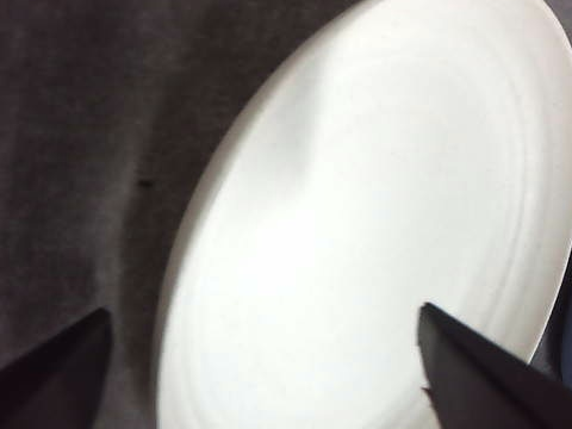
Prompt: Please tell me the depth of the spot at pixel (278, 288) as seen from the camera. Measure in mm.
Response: 171 millimetres.

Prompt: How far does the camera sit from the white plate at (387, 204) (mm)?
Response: 197 millimetres.

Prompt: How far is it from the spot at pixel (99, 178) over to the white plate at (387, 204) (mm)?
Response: 107 millimetres.

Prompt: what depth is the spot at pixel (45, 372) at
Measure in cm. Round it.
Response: 9 centimetres.

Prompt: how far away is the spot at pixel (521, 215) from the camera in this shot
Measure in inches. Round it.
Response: 10 inches.

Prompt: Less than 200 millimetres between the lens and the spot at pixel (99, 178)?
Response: Yes.

